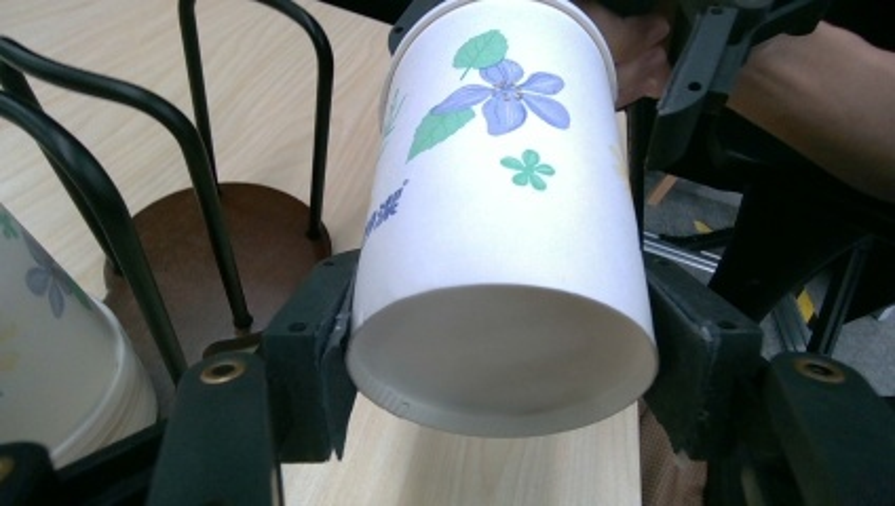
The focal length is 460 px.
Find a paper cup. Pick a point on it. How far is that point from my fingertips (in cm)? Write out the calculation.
Where the fingertips would meet: at (489, 279), depth: about 11.2 cm
Paper cup: at (501, 348), depth: about 6.9 cm
Forward = object depth - fingertip depth = 6.9 - 11.2 = -4.3 cm
Right of the fingertips: about -0.2 cm
Down from the fingertips: about 0.8 cm
Total distance = sqrt(forward^2 + right^2 + down^2) = sqrt((-4.3)^2 + (-0.2)^2 + 0.8^2) = 4.4 cm
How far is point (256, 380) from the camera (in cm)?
6.2
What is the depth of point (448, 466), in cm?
20.0
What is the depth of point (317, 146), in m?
0.211
